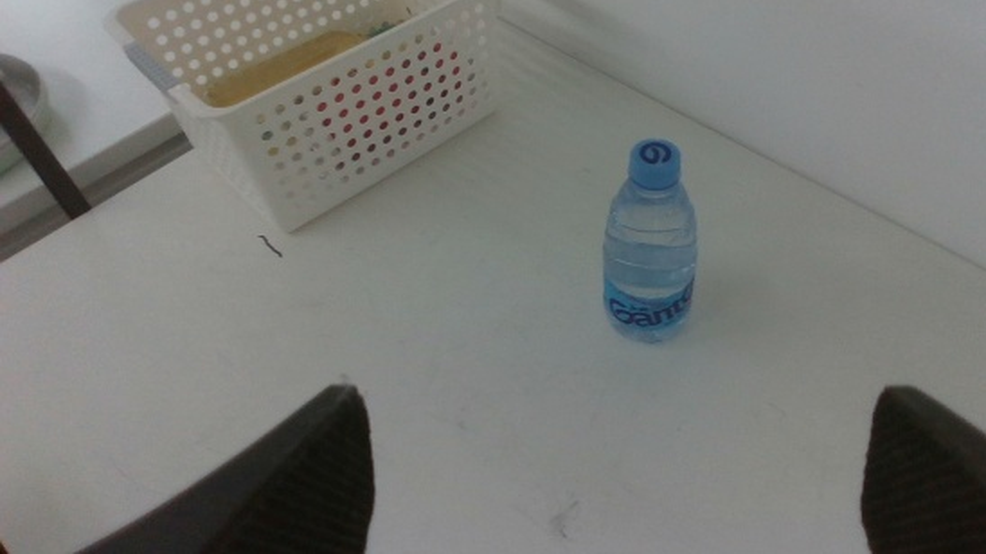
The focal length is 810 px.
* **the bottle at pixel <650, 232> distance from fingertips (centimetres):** 39.1
